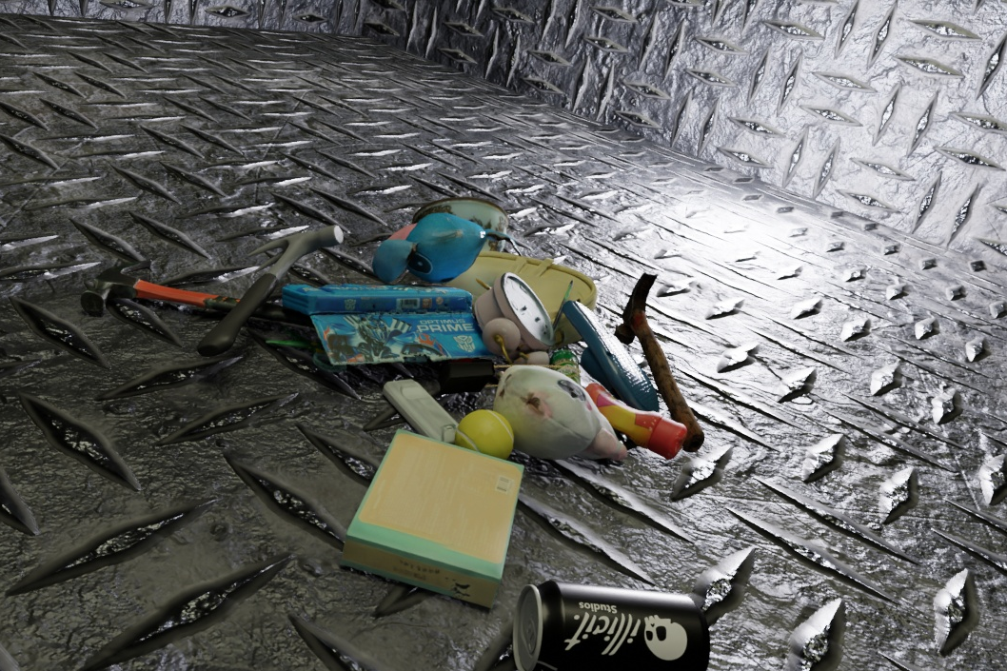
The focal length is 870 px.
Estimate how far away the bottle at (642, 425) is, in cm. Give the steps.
Edges: (585, 389), (686, 437)
True span across the line of sight ≈ 13.9 cm
Apparent span = sqrt((686 - 585)^2 + (437 - 389)^2) = 112 px
Distance = focal length * true span / apparent span = 870 * 13.9 / 112 = 108.0 cm
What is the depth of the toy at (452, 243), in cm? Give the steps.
Edges: (373, 269), (514, 242)
True span across the line of sight ≈ 20.8 cm
Apparent span = sqrt((514 - 373)^2 + (269 - 242)^2) = 144 px
Distance = focal length * true span / apparent span = 870 * 20.8 / 144 = 125.7 cm
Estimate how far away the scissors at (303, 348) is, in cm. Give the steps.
Edges: (261, 341), (347, 365)
True span across the line of sight ≈ 11.3 cm
Apparent span = sqrt((347 - 261)^2 + (365 - 341)^2) = 89 px
Distance = focal length * true span / apparent span = 870 * 11.3 / 89 = 110.5 cm
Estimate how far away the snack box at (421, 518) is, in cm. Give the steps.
Edges: (361, 500), (509, 543)
True span across the line of sight ≈ 15.0 cm
Apparent span = sqrt((509 - 361)^2 + (543 - 500)^2) = 154 px
Distance = focal length * true span / apparent span = 870 * 15.0 / 154 = 84.7 cm
